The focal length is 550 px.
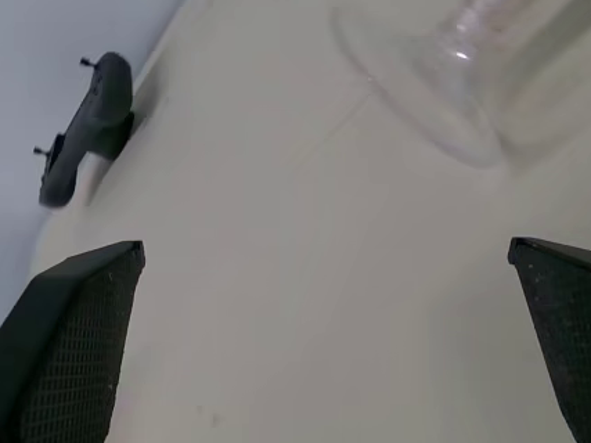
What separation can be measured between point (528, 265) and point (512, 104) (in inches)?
3.61

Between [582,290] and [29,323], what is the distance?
76 millimetres

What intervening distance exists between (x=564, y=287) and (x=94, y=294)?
71 mm

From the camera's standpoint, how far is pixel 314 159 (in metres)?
0.264

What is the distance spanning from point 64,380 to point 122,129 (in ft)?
1.855

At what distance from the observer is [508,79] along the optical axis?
0.178m

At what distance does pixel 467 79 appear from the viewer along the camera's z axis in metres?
0.192

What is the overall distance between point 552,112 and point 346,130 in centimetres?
10.2

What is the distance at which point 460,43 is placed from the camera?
20.0 centimetres

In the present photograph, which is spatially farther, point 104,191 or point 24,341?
point 104,191

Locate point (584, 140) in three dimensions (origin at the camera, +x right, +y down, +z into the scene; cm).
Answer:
(7.9, -2.2, 15.0)

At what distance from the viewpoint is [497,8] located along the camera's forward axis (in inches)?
7.49

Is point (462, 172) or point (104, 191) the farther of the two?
point (104, 191)

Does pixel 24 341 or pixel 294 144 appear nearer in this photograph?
pixel 24 341

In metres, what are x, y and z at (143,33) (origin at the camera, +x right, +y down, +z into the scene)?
(-0.181, -0.224, 0.637)

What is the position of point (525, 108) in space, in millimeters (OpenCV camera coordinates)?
(71, -35, 170)

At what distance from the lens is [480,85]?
0.187m

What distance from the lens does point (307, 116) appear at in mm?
283

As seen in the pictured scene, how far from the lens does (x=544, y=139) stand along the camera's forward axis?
16.1 centimetres

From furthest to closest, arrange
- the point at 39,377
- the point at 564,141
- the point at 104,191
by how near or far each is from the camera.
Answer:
the point at 104,191
the point at 564,141
the point at 39,377

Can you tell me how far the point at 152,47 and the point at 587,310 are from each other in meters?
0.648

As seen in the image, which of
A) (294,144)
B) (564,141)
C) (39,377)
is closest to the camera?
(39,377)

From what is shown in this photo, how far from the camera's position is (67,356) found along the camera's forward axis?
66 millimetres
